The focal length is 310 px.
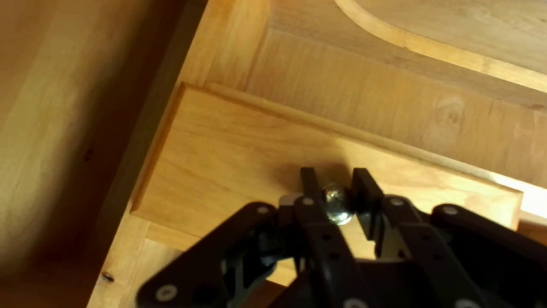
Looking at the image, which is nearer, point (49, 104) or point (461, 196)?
point (461, 196)

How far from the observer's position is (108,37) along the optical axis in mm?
260

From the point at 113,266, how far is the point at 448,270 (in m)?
0.18

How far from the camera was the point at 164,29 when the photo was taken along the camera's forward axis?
0.34 metres

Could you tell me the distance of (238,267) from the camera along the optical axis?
0.333ft

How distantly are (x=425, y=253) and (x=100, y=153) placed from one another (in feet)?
0.97

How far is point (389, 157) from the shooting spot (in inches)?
6.99

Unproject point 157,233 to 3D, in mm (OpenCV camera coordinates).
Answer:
(-72, 48, 191)

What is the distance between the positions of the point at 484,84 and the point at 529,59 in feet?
0.14

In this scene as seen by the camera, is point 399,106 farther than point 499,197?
Yes

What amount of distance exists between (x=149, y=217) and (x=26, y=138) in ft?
0.37

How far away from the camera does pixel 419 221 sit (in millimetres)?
115

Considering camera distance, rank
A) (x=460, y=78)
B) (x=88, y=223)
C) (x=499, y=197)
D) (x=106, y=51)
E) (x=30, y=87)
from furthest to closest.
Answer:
1. (x=460, y=78)
2. (x=88, y=223)
3. (x=106, y=51)
4. (x=30, y=87)
5. (x=499, y=197)

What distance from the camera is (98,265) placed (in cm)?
30.3

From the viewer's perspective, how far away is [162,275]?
0.09 metres

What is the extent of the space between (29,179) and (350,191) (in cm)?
22.4

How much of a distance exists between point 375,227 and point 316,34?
269mm

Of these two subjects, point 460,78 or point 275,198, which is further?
point 460,78

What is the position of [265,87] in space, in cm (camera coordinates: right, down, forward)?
(-1.2, -7.6, 35.2)

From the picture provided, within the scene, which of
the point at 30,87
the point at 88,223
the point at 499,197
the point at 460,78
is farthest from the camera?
the point at 460,78

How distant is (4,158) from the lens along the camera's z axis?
20.1cm

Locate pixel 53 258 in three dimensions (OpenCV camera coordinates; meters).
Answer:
(-0.196, 0.090, 0.277)

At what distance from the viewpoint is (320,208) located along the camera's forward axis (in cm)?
12.4
